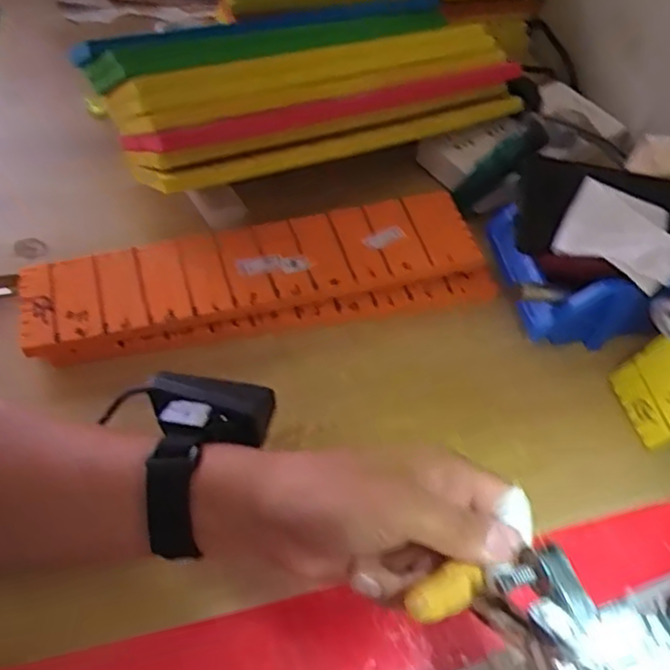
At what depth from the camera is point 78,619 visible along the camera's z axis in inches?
16.22

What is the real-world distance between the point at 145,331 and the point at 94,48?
0.915 ft

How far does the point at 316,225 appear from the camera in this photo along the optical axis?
0.559m

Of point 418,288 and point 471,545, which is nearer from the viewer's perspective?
point 471,545

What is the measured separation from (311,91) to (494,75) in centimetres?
18.9

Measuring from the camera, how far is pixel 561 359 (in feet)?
1.739

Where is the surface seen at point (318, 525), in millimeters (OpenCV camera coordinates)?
(-8, 88, 316)

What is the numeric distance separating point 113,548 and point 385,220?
319 mm

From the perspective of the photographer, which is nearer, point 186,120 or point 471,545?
point 471,545

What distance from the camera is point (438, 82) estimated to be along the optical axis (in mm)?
622

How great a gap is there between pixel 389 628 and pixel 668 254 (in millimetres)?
318

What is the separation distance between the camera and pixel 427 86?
61.8 cm

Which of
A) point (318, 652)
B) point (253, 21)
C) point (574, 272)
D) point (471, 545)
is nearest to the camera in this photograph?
point (471, 545)

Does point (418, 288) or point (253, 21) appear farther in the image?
point (253, 21)

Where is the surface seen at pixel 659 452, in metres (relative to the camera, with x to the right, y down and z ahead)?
(0.232, 0.084, 0.489)

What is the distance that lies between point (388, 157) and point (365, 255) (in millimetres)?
108

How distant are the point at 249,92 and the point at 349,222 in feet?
0.417

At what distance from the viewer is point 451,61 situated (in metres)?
0.642

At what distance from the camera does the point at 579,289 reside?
485 mm

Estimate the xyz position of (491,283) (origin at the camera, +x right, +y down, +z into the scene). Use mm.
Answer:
(126, -41, 551)

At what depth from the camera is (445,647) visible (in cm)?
39.8

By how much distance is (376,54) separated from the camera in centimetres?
60.7

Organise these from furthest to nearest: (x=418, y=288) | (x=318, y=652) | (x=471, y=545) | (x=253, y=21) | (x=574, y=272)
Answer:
(x=253, y=21), (x=418, y=288), (x=574, y=272), (x=318, y=652), (x=471, y=545)
